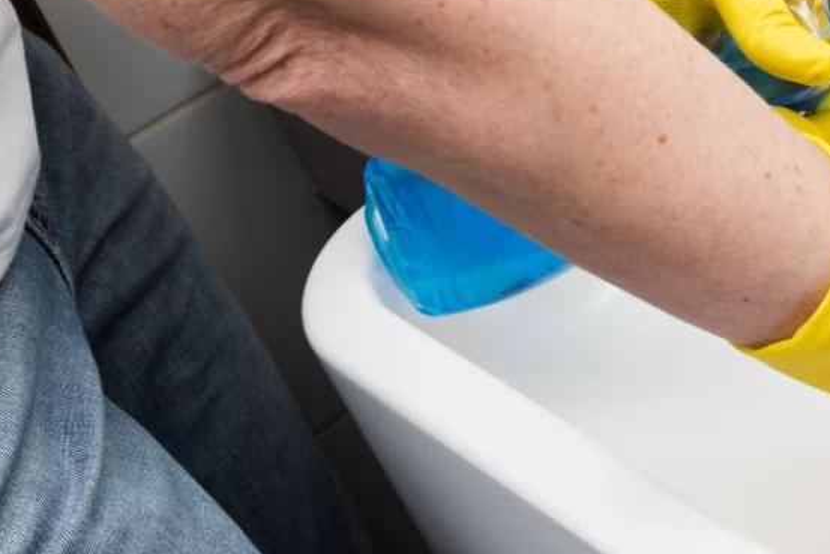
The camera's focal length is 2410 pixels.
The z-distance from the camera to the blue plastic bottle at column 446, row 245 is 123 centimeters.
